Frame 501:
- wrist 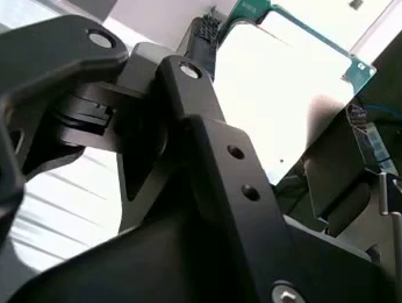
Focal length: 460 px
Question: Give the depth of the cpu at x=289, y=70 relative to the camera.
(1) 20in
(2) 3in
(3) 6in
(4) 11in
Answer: 3

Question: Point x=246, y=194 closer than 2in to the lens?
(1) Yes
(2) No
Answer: 2

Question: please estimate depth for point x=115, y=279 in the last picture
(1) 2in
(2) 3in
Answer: 2

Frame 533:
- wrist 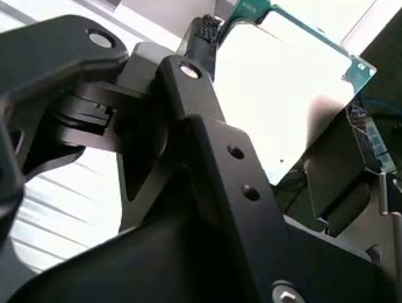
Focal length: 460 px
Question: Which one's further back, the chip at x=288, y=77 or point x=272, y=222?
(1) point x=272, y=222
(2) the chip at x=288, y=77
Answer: 2

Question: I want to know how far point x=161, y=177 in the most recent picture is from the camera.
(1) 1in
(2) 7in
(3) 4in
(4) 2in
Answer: 3

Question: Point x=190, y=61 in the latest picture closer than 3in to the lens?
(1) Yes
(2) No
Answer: 2

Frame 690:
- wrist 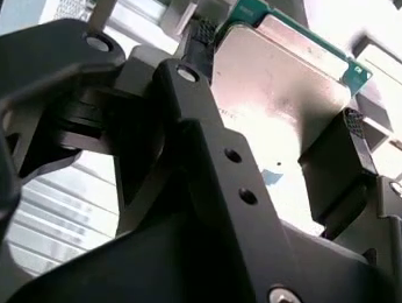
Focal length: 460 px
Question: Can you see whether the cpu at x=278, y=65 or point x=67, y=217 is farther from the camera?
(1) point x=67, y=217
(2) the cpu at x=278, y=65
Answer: 1

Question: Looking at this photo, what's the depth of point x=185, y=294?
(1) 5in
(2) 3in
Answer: 2

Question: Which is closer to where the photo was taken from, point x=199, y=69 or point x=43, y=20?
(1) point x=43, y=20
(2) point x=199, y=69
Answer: 2

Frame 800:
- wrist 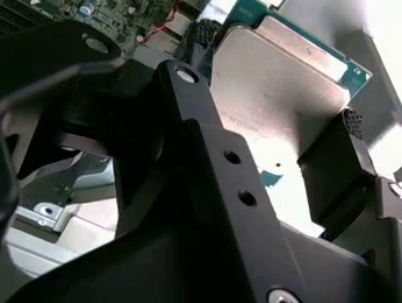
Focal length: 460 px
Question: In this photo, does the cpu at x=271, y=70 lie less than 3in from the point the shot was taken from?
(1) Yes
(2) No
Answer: 2

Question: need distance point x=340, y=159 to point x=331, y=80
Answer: 1in

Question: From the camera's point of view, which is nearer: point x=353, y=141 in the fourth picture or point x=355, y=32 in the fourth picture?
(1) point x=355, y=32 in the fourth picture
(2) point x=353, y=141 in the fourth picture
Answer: 2

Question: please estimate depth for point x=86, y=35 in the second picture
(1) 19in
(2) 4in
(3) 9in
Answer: 2

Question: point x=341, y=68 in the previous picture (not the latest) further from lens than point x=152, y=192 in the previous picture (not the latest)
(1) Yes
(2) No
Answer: 1

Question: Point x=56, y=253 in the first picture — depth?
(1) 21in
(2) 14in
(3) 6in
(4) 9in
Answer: 1

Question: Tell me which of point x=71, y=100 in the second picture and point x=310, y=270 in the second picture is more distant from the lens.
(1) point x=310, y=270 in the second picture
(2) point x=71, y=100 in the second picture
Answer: 2

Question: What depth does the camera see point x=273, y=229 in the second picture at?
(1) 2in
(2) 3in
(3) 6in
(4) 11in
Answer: 2

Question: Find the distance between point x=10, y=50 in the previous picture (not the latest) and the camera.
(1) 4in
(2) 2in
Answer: 1

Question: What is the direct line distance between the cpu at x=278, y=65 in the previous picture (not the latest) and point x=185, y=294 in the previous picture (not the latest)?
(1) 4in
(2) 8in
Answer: 1

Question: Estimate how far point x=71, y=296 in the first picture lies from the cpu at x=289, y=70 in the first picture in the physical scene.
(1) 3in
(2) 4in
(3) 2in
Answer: 2

